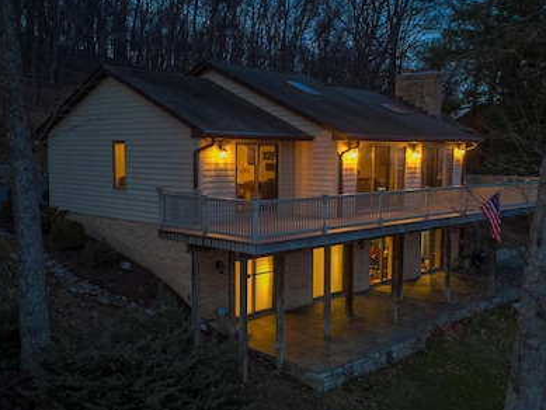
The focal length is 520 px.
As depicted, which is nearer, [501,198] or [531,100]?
[501,198]

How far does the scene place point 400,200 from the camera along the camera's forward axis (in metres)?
14.5

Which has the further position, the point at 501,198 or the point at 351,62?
the point at 351,62

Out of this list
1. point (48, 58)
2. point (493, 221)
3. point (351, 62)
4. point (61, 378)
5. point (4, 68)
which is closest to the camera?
point (61, 378)

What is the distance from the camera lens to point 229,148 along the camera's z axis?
13693mm

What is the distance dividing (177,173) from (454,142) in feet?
36.7

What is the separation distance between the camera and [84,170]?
16.0 meters

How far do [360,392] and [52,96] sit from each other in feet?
125

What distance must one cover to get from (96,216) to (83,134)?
8.42 ft

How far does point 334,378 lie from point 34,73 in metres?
35.5

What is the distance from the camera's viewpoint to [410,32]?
114 feet

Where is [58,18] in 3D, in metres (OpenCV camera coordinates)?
(-15.40, -13.32, 38.15)

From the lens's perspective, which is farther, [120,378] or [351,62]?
[351,62]

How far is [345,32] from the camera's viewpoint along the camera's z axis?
38.4m

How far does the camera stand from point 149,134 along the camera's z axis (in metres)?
14.1

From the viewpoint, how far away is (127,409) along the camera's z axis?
261 inches

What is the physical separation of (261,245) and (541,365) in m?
5.45

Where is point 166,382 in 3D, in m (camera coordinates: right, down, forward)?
(-1.40, 2.34, 6.81)

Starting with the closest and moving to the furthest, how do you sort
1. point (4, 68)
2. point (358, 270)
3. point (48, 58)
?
point (4, 68)
point (358, 270)
point (48, 58)

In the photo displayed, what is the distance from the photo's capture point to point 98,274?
14016 millimetres

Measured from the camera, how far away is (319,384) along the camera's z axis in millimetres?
11256

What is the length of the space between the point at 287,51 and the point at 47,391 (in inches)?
1504

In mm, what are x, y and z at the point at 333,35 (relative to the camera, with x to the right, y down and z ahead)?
(4602, -12851, 40176)
